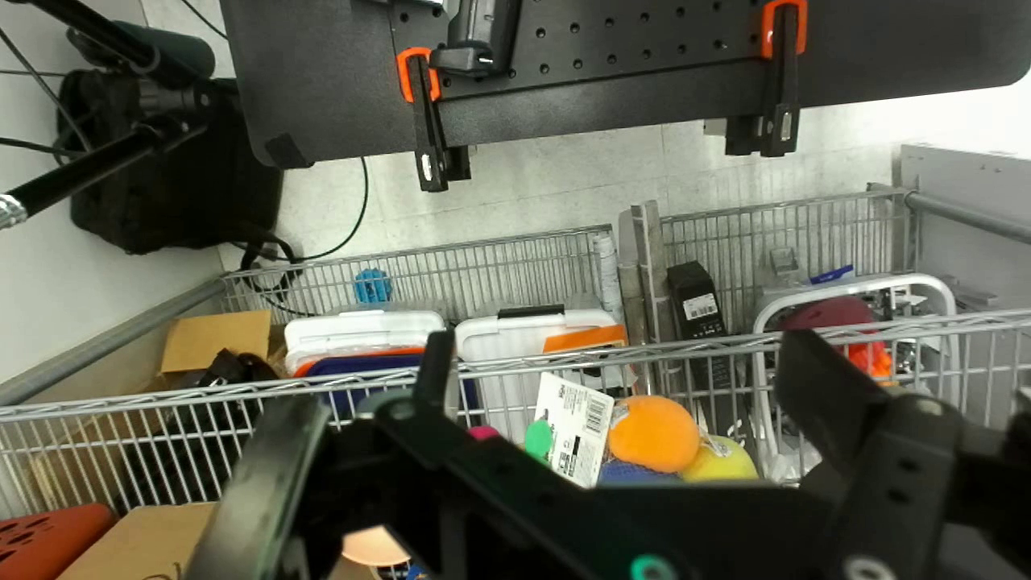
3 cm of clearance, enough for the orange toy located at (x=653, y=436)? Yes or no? no
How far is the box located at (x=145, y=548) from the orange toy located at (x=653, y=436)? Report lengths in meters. 0.527 m
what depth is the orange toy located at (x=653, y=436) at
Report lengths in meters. 0.529 m
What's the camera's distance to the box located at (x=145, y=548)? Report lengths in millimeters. 608 mm
